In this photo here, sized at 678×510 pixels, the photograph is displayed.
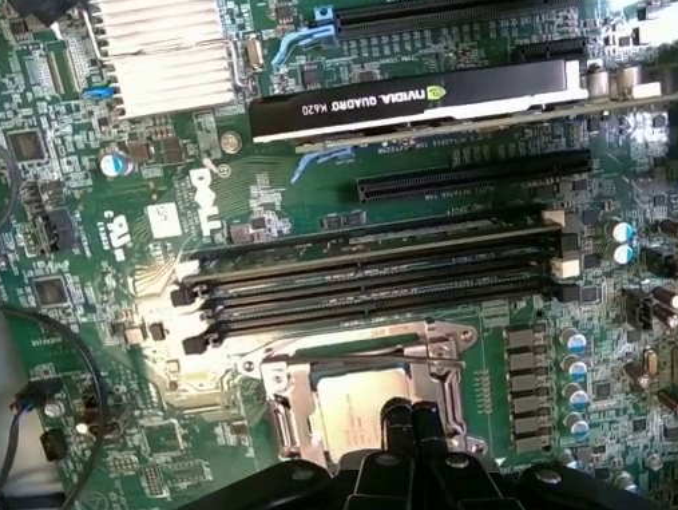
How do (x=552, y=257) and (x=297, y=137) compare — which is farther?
(x=552, y=257)

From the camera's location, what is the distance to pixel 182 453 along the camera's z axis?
0.786 feet

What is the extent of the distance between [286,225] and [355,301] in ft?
0.138

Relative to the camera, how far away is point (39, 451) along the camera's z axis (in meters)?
0.257

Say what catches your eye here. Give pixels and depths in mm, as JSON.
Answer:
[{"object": "finned heatsink", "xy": [163, 40], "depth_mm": 188}, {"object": "cpu", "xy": [348, 407], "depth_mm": 223}, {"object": "black graphics card", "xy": [424, 102], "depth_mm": 132}]

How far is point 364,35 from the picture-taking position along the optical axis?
0.630 ft

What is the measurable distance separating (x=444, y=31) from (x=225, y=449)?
198 millimetres

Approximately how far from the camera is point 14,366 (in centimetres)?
24.7

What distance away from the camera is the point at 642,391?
22.6cm

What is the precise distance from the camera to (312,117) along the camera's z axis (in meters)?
0.134

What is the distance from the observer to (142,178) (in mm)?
210

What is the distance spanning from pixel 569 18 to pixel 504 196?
0.069 metres

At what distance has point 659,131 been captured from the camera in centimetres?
19.9

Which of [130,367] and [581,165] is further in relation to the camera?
[130,367]

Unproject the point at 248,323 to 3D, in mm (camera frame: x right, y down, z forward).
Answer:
(-37, 28, 218)

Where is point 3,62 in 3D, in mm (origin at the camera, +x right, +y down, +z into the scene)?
(-124, -71, 201)

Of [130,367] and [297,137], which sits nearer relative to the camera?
[297,137]

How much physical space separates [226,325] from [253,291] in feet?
0.059
